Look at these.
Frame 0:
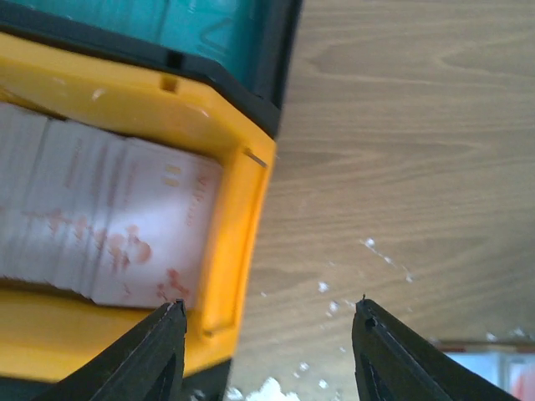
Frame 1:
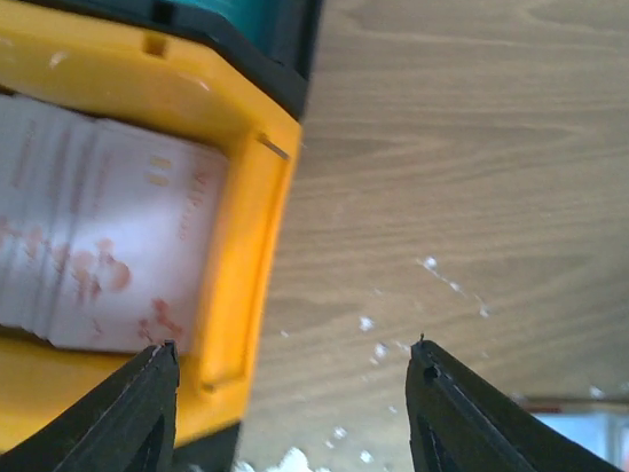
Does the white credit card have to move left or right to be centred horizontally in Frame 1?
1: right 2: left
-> 1: right
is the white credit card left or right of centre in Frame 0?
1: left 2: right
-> 1: left
